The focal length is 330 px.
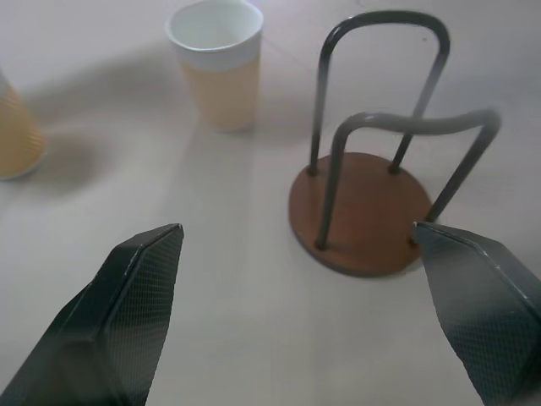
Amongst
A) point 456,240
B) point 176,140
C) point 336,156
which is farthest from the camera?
point 176,140

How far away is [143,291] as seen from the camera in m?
0.071

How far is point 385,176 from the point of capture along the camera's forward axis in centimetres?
26.2

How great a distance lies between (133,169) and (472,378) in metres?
0.271

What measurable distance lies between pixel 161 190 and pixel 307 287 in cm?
13.8

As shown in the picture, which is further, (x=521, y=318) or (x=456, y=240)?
(x=456, y=240)

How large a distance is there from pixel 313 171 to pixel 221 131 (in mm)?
97

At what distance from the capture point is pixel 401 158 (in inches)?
10.08

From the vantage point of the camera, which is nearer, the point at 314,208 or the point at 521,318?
the point at 521,318

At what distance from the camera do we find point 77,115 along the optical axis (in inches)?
12.68

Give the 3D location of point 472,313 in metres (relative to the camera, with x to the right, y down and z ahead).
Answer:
(0.046, 0.025, 0.074)

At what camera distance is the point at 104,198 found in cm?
26.7

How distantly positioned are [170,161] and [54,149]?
0.363 ft

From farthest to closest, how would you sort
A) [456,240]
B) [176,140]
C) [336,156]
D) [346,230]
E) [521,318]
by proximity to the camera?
[176,140] → [346,230] → [336,156] → [456,240] → [521,318]

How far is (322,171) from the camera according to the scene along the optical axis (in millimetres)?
268

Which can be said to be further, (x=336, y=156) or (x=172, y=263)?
(x=336, y=156)

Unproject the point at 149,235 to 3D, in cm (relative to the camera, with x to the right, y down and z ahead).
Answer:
(-3.0, 0.8, 8.6)

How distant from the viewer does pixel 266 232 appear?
0.799ft

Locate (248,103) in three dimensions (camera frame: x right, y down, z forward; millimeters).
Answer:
(-14, -84, 282)

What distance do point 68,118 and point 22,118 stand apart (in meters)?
0.065

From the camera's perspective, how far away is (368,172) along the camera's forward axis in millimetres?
265

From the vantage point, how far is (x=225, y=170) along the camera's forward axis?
0.279 metres

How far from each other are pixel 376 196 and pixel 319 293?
3.43 inches
